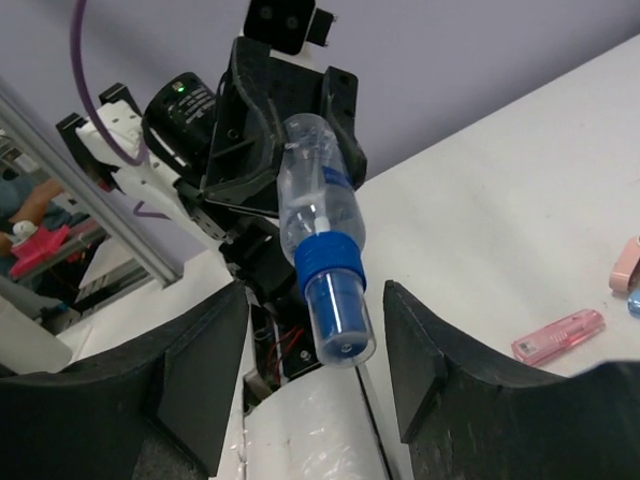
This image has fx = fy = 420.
Q: Identify the one closer to the camera: the spot at (303, 333) or the spot at (336, 286).
A: the spot at (336, 286)
Q: The spot at (303, 333) is how far from the spot at (494, 273)? Round it.
A: 24 cm
Q: Who's farther from the camera here, the spot at (347, 469) or the spot at (293, 82)?
A: the spot at (347, 469)
Q: What's the as-the-crow-flies distance from the spot at (45, 259) to the spot at (347, 469)? Round it.
A: 123 cm
Q: What's the difference between how far the spot at (45, 259) is and how far the spot at (494, 273) is from the camera? Round it.
A: 80 cm
Q: Give an estimate of the distance between the spot at (293, 82) and the spot at (495, 242). Round it.
A: 35 cm
